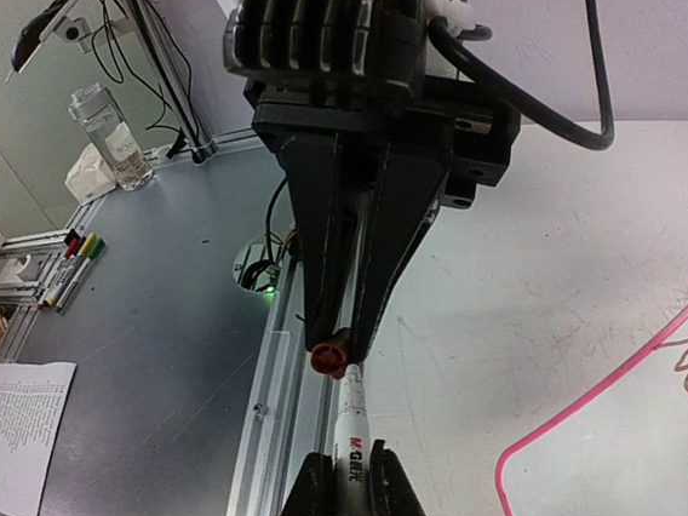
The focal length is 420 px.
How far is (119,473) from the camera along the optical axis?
34.6 centimetres

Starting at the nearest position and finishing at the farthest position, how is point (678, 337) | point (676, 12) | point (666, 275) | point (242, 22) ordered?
point (242, 22)
point (678, 337)
point (666, 275)
point (676, 12)

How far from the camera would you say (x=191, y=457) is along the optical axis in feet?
1.137

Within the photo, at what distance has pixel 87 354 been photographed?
1.526 feet

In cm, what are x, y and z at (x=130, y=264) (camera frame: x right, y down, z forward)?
(-31.5, 0.9, 56.2)

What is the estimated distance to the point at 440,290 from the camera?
419mm

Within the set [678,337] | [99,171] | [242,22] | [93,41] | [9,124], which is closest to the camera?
[242,22]

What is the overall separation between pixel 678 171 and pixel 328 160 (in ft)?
1.864

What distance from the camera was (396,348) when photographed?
38.8 centimetres

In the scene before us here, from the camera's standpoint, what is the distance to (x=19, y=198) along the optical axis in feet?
4.002

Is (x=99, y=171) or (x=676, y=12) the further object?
(x=99, y=171)

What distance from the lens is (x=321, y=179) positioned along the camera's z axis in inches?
5.43

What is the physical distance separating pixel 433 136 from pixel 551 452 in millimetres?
217

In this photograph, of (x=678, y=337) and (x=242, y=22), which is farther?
(x=678, y=337)

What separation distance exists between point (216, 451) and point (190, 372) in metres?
0.098

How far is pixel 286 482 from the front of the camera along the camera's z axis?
12.36 inches

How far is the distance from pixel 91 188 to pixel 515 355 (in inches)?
30.63

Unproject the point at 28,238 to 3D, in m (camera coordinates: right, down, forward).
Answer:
(-0.674, -0.045, 0.718)

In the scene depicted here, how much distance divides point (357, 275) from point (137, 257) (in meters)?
0.527

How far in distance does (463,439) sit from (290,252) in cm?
28.1

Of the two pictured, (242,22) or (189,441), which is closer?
(242,22)

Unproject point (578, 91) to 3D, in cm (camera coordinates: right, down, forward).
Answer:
(35.9, -25.7, 53.9)

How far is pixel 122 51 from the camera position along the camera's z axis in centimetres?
58.2
